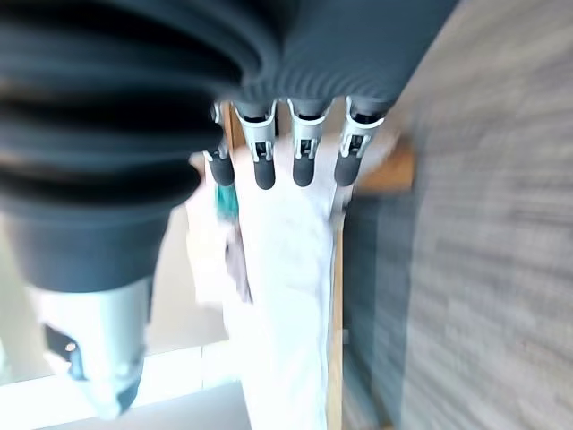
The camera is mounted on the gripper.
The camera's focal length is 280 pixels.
### Find the depth of the point at (204, 79). Use cm.
6.8

### What's the as-the-crow-flies distance from the point at (204, 79) to the point at (272, 47) in cm?
1.9

### So how far away from us is the point at (510, 54) in this picture in cm?
60.9

### Tell me: the point at (401, 300) or the point at (118, 171), which is nearer the camera?
point at (118, 171)

### i need the depth for the point at (272, 55)
Use cm.
7.3

